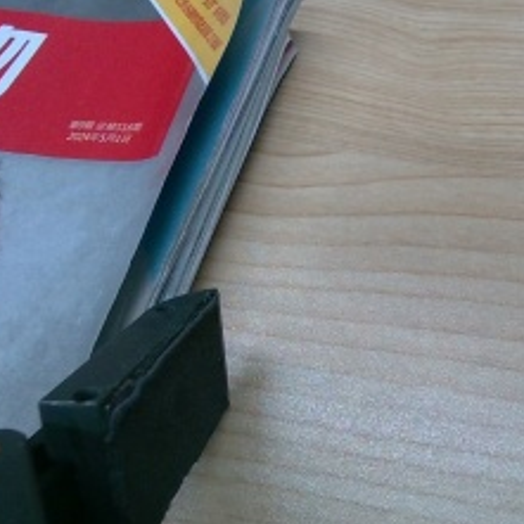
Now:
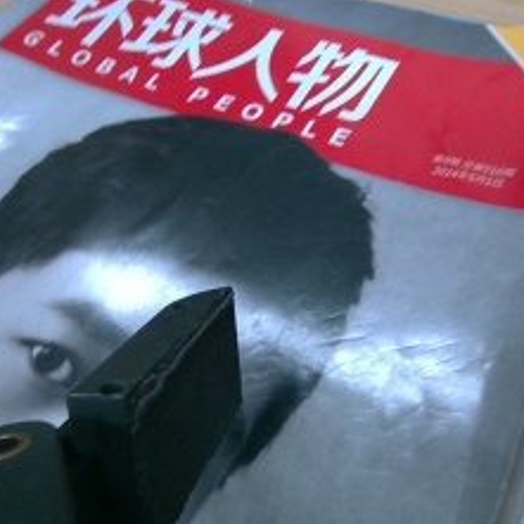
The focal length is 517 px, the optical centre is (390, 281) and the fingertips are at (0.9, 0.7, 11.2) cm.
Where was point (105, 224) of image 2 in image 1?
out of view
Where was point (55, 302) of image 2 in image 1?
out of view
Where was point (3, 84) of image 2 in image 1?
out of view
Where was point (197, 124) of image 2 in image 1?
out of view
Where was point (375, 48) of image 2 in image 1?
[22, 22]
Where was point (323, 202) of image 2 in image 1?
out of view
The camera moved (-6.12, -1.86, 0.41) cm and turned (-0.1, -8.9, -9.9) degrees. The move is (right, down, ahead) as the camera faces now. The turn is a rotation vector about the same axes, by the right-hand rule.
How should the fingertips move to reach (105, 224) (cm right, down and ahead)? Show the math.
Same point in image 1: out of view, so can't triangulate
Estimated depth ≈ 13.0 cm
Right of the camera = (x − centre x) × depth ÷ focal length = (105 − 390) × 13.0 ÷ 517 = -7.2 cm
Down from the camera = (y − centre y) × depth ÷ focal length = (224 − 281) × 13.0 ÷ 517 = -1.4 cm
Offset = (right, down, depth) − fingertips = (-7.2, -1.4, 13.0) − (0.9, 0.7, 11.2) = (-8.1, -2.1, 1.8) cm
Is that point where the fingertips would close? no
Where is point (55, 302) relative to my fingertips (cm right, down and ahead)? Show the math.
Same point in image 1: out of view, so can't triangulate
Estimated depth ≈ 12.0 cm
Right of the camera = (x − centre x) × depth ÷ focal length = (55 − 390) × 12.0 ÷ 517 = -7.8 cm
Down from the camera = (y − centre y) × depth ÷ focal length = (302 − 281) × 12.0 ÷ 517 = 0.5 cm
Offset = (right, down, depth) − fingertips = (-7.8, 0.5, 12.0) − (0.9, 0.7, 11.2) = (-8.7, -0.2, 0.8) cm
Is that point where the fingertips would close? no
